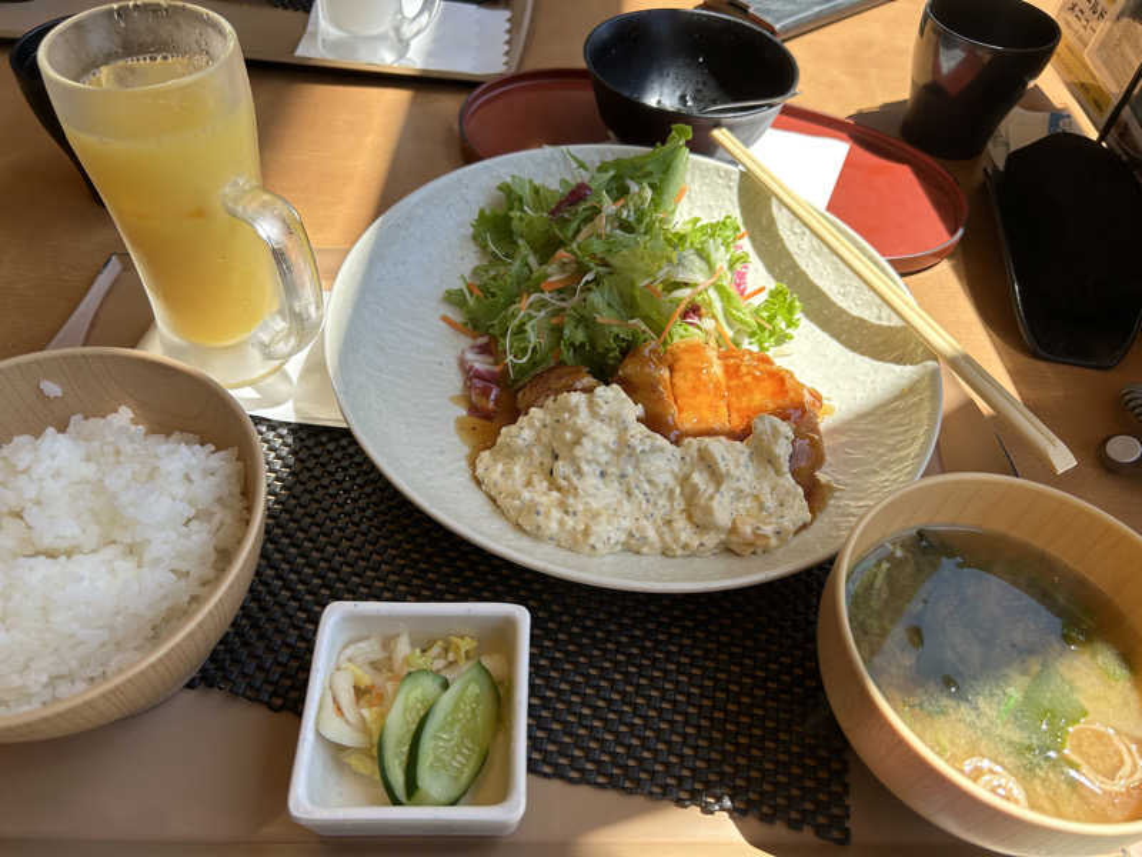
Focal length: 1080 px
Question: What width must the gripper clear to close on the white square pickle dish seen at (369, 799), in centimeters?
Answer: 8.0

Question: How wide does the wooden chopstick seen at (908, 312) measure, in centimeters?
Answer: 0.8

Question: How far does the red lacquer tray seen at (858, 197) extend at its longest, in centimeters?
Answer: 27.8

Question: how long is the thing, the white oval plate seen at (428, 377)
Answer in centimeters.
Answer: 26.0

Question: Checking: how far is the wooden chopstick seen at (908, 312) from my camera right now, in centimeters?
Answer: 46.3

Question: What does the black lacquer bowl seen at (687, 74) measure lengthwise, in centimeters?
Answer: 11.2

